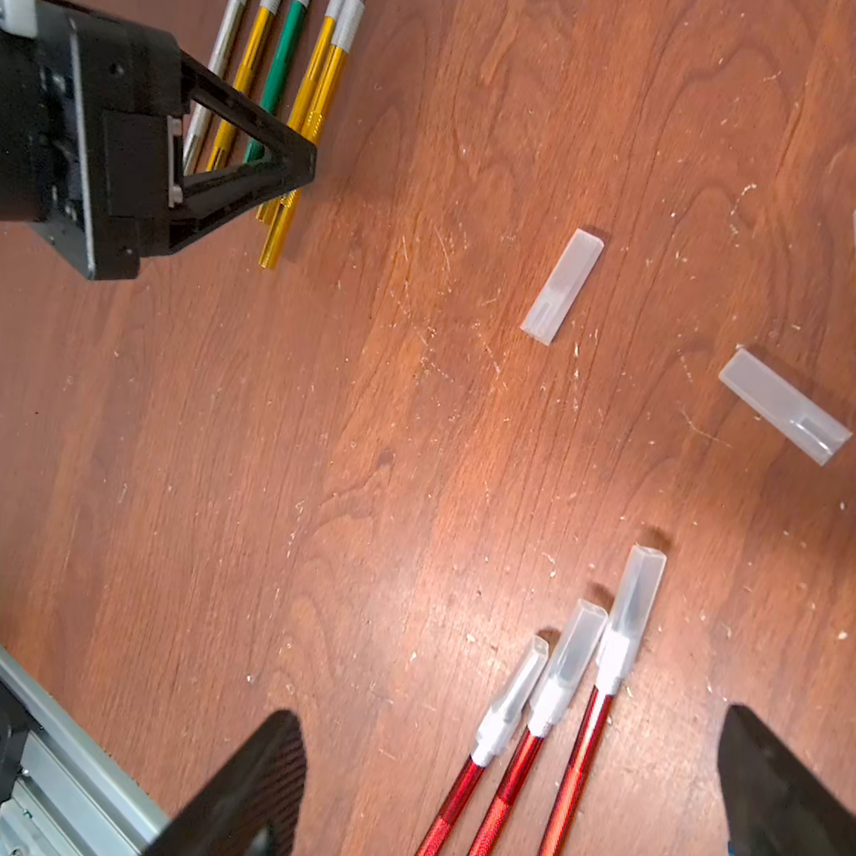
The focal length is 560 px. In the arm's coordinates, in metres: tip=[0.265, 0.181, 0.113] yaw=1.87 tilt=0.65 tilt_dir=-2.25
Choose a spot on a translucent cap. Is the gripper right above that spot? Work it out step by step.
Translucent cap: pixel (498, 726)
Spot straight below the gripper: (632, 609)
Offset right in the picture ≈ -0.051 m
Offset up in the picture ≈ -0.046 m
Picture right, in the arm's axes = (cos(yaw), sin(yaw)) = (cos(1.87), sin(1.87)) = (-0.295, 0.956)
Picture up, in the arm's axes = (-sin(yaw), cos(yaw)) = (-0.956, -0.295)
Move = offset right × picture right + offset up × picture up = -0.051 × (-0.295, 0.956) + (-0.046) × (-0.956, -0.295) = (0.059, -0.035) m
New position = tip + move = (0.265, 0.181) + (0.059, -0.035) = (0.324, 0.146) m
Length of the move = √(0.059² + (-0.035)²) = 0.069 m
Lined up (within 0.02 m)? 0.069 ≥ 0.02, so no
